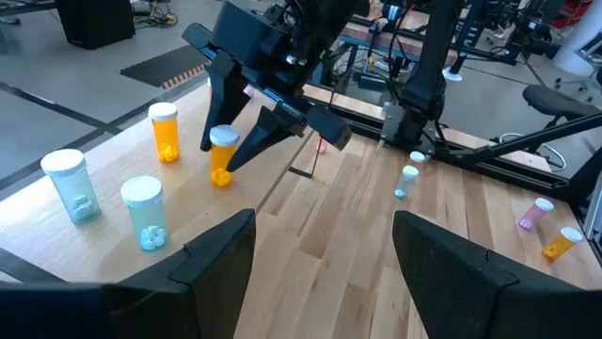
Which is at a greater distance from the camera, the pink bottle at (542, 207) or the white cap at (63, 163)? Use a full sentence. Between the pink bottle at (542, 207) and the white cap at (63, 163), the one lying at greater depth is the pink bottle.
What would the orange bottle at (164, 109) measure tip to tip? A rough figure will do. Use a full sentence. Measured end to end, the orange bottle at (164, 109) is approximately 6 centimetres.
I need the actual distance from the pink bottle at (542, 207) to the orange bottle at (164, 109), not the on-screen one. A rough figure will do. Use a full sentence. Between the pink bottle at (542, 207) and the orange bottle at (164, 109), the distance is 62 centimetres.
